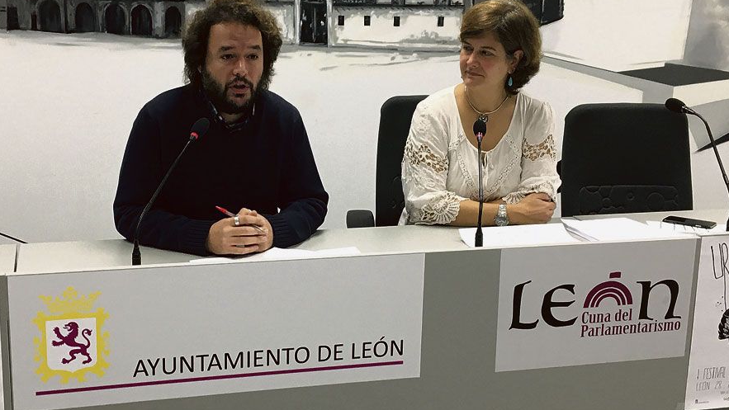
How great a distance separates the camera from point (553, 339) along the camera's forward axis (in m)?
1.57

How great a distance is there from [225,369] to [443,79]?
238 centimetres

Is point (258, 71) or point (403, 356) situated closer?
point (403, 356)

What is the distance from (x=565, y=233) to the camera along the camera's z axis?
1706 millimetres

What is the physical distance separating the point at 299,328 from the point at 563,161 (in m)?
1.39

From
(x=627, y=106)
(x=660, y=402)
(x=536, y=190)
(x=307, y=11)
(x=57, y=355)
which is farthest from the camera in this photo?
(x=307, y=11)

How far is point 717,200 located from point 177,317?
3430 mm

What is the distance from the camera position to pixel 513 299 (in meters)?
1.54

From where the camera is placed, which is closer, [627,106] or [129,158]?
[129,158]

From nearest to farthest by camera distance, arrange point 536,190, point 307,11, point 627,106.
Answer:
point 536,190, point 627,106, point 307,11

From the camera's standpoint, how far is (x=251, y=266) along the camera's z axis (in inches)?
54.0

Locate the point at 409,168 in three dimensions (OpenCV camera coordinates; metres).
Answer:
(0.13, -0.11, 2.04)

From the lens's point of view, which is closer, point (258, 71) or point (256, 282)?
point (256, 282)

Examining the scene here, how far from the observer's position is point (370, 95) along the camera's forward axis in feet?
11.2

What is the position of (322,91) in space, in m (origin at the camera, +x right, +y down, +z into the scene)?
(-0.20, -0.55, 3.35)

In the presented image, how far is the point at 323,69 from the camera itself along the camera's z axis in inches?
132

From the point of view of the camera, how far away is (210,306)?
1353mm

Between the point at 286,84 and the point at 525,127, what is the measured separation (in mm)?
1503

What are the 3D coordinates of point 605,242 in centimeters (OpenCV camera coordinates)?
(53, 8, 159)

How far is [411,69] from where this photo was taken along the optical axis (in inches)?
135

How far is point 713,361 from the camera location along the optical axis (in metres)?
1.72

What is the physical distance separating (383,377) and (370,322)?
121 mm

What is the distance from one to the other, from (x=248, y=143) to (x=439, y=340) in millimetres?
741
